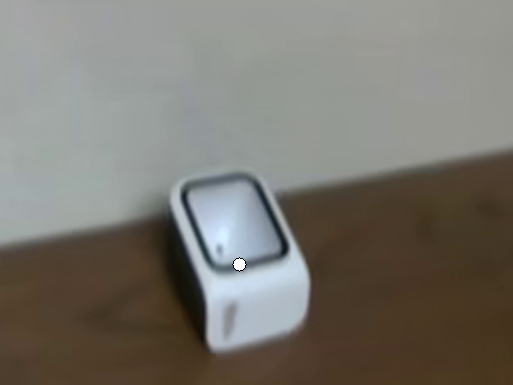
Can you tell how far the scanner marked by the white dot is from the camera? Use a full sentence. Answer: The distance from the camera to the scanner marked by the white dot is 0.563 meters.
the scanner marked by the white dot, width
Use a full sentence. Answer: In reality, the scanner marked by the white dot is 0.091 meters wide.
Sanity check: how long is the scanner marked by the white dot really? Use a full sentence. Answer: At full length, the scanner marked by the white dot measures close to 0.141 meters.
